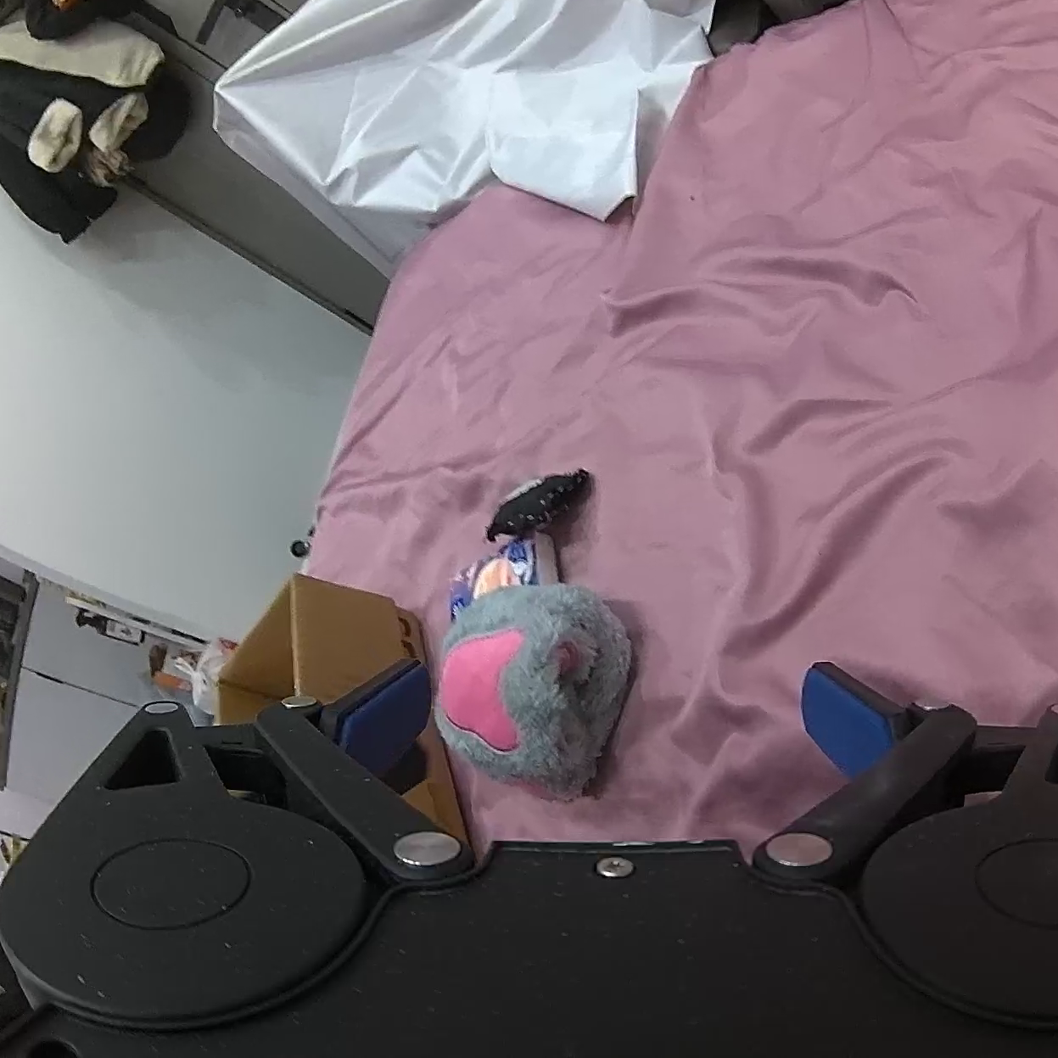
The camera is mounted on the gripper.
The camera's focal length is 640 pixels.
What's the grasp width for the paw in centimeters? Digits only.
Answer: 8.0
